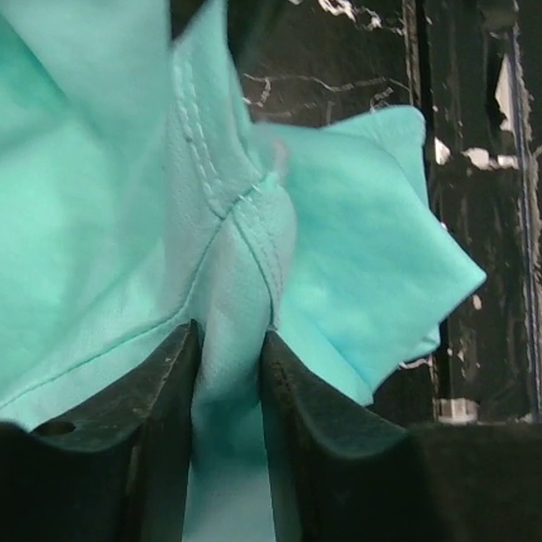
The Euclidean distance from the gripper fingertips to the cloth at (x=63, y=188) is 0.091 m.
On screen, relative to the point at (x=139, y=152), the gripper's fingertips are lower.
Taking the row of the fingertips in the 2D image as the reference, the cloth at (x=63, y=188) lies above it.
